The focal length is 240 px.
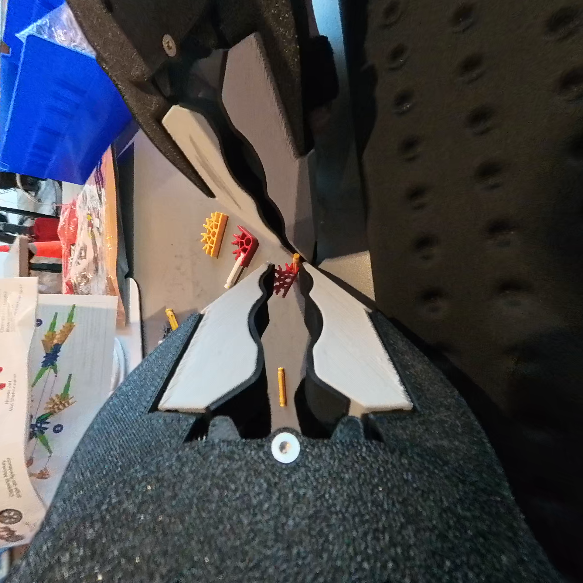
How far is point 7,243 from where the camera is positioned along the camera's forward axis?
13.397 feet

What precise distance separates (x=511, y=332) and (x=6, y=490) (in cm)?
27.5

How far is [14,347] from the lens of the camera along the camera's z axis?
0.496 feet

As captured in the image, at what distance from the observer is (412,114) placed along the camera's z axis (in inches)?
4.16

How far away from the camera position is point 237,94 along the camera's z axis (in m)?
0.096

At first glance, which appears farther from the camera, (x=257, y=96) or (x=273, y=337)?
(x=273, y=337)

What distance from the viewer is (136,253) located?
316mm

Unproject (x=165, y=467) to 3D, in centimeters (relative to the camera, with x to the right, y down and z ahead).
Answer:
(-2.5, 3.5, 4.8)

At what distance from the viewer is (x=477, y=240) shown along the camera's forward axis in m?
0.092

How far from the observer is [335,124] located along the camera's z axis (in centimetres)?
15.1

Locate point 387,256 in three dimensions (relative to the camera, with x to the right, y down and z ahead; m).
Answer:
(0.044, -0.016, 0.113)

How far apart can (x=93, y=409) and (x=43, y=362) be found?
0.189 ft

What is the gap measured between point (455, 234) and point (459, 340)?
4.1 cm

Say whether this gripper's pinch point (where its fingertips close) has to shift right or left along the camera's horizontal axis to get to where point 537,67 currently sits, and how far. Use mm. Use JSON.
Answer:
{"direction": "right", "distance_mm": 84}

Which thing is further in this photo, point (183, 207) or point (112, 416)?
point (183, 207)

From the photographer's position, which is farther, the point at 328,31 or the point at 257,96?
the point at 328,31

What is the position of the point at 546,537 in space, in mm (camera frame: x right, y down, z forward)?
(82, 79, 79)

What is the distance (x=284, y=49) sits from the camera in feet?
0.270

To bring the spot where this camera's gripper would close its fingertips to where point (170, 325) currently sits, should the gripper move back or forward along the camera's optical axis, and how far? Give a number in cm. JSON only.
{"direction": "forward", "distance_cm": 9.9}

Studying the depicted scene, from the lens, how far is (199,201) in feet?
0.775

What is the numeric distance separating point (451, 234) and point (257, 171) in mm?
101

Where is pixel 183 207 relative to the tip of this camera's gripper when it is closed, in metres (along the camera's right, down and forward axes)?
(-0.112, -0.071, 0.101)

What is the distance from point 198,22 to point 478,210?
12.0 cm

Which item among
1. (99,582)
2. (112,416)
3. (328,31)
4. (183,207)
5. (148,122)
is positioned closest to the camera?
(99,582)

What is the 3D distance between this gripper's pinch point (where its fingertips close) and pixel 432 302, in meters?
0.080

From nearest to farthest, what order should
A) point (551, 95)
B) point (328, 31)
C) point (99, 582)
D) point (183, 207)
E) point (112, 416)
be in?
point (99, 582), point (112, 416), point (551, 95), point (328, 31), point (183, 207)

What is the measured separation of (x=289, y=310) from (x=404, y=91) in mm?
129
